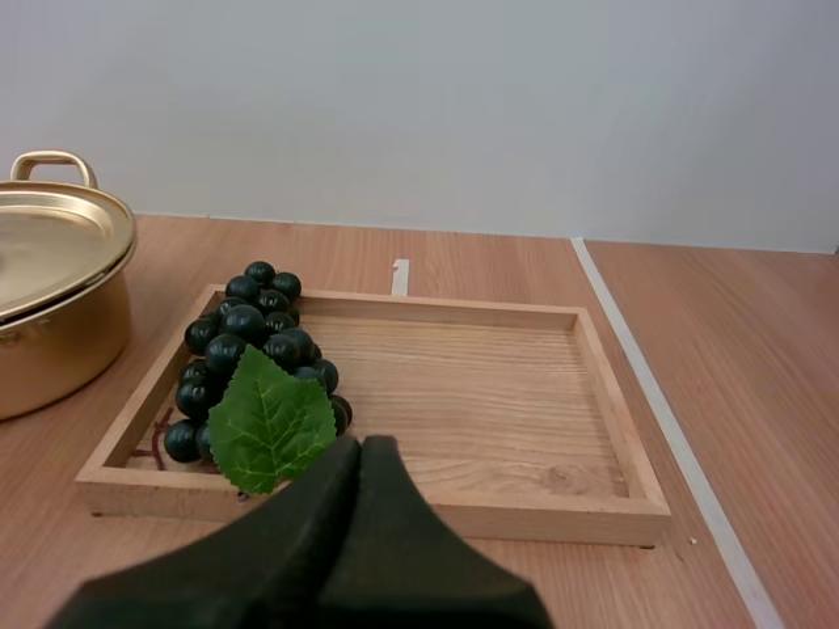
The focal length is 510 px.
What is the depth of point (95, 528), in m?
0.228
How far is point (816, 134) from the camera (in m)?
0.428
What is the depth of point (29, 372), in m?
0.259
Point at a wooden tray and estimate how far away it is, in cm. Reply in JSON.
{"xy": [500, 399], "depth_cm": 29.7}
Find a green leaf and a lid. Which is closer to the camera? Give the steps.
Green leaf: pixel (272, 425), depth ≈ 22.0 cm
Lid: pixel (66, 232), depth ≈ 29.9 cm
Comparison: 22.0 < 29.9
Closer to the camera: green leaf
